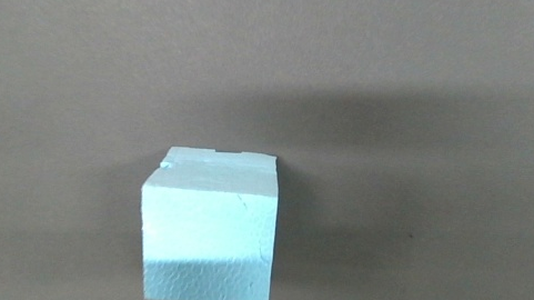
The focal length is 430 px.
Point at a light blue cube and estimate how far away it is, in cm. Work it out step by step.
Pixel: (209, 200)
Opposite edges: (142, 221), (274, 233)
Apparent size = sqrt((274 - 142)**2 + (233 - 221)**2) = 133 px
Real size ~ 5.6 cm
Distance from the camera = focal length * real size / apparent size = 430 * 5.6 / 133 = 18.1 cm
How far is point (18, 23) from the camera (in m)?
0.224
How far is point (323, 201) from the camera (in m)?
0.245
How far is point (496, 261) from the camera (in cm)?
25.1
